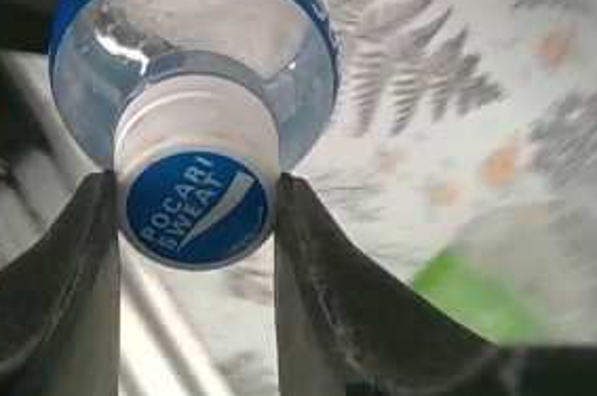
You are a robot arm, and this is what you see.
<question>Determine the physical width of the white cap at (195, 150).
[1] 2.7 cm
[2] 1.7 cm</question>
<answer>[1]</answer>
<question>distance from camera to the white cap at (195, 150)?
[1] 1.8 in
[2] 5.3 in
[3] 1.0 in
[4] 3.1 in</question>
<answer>[2]</answer>
